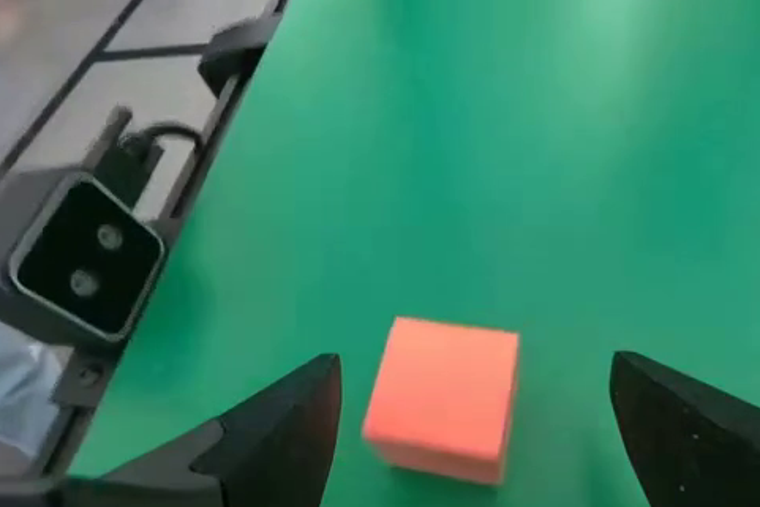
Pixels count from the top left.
The width across the cube works out to 1.4in.
From the viewpoint of this photo, the cube is 5.0in away.
